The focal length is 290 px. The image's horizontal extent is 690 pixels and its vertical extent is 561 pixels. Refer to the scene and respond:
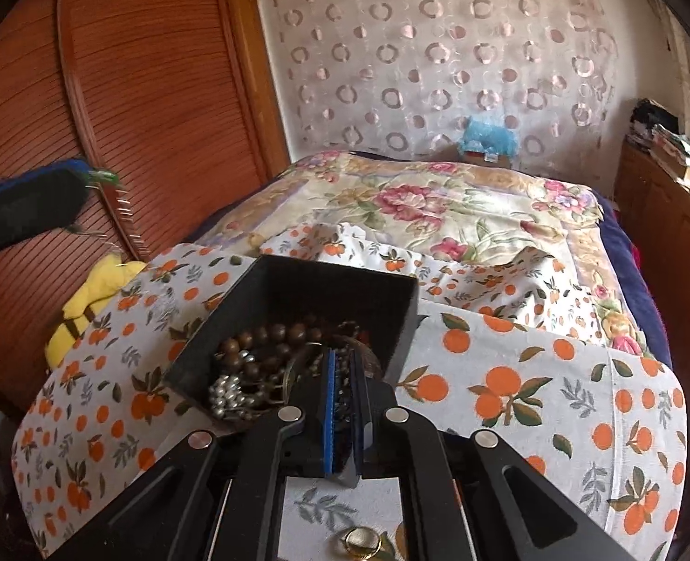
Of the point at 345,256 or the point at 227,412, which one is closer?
the point at 227,412

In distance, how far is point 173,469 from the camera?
49 mm

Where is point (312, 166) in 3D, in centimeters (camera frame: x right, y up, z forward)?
(-14.8, 52.4, 123.8)

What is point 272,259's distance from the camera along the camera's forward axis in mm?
220

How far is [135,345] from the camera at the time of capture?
24.6cm

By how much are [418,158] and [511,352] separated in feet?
6.285

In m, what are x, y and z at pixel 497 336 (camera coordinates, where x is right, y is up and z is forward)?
(0.119, -0.043, 0.198)

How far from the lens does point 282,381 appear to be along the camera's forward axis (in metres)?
0.178

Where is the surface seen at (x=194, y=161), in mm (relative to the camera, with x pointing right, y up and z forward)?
(-553, 445, 894)

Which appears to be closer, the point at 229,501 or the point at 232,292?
the point at 229,501

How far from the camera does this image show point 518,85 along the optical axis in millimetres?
1203

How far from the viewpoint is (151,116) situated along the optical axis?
2.183ft

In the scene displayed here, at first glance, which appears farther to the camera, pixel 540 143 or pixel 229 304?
pixel 540 143

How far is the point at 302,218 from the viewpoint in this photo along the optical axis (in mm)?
937

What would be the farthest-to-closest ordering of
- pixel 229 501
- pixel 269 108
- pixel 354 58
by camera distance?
pixel 269 108 > pixel 354 58 > pixel 229 501

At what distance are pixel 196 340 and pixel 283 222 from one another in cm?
77.5

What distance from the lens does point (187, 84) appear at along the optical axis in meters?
0.740

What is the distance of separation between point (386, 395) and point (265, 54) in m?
2.350

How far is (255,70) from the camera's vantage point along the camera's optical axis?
155.7 centimetres

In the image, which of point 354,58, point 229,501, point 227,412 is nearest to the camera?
point 229,501

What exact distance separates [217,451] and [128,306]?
1.143ft

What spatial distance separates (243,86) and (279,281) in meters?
1.179

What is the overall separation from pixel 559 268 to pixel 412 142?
1606 mm
